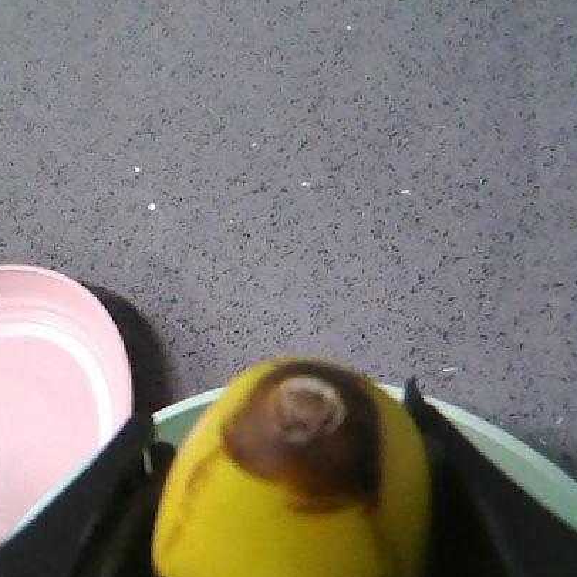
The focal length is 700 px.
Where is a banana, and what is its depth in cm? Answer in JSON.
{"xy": [292, 526], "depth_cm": 7.2}
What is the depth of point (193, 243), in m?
0.368
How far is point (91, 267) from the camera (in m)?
0.382
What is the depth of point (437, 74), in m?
0.380
